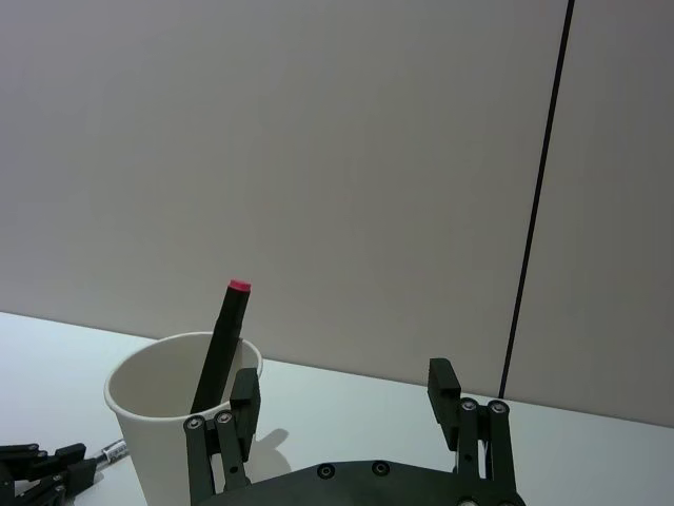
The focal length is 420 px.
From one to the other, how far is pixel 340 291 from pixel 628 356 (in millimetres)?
263

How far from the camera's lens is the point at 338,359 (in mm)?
444

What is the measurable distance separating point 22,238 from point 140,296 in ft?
0.57

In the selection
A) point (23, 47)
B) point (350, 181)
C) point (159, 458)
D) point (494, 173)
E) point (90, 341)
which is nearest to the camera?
point (159, 458)

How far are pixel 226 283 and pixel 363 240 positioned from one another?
16.2 cm

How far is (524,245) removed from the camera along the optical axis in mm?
353

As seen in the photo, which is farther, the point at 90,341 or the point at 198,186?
the point at 90,341

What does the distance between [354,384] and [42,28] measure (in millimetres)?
471

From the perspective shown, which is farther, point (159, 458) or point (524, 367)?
point (524, 367)

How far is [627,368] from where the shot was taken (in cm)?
36.5

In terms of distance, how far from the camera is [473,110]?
12.92 inches

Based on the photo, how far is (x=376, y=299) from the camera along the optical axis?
40.8cm

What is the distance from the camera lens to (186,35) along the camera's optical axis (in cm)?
36.9

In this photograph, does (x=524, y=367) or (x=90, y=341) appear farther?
(x=90, y=341)

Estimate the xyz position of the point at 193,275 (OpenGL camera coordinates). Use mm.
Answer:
(-157, -25, -459)

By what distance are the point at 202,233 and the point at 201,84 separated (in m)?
0.15

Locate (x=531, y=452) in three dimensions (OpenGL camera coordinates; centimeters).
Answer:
(16.9, -17.2, -35.4)

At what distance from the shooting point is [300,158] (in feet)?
1.25

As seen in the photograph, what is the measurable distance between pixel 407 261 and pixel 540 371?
16.4 cm

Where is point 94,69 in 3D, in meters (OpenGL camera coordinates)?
(-0.237, 0.182, -0.405)

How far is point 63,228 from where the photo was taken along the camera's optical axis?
1.598 feet

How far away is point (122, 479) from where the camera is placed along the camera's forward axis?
0.32 m

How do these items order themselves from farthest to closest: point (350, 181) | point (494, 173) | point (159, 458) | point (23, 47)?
1. point (23, 47)
2. point (350, 181)
3. point (494, 173)
4. point (159, 458)
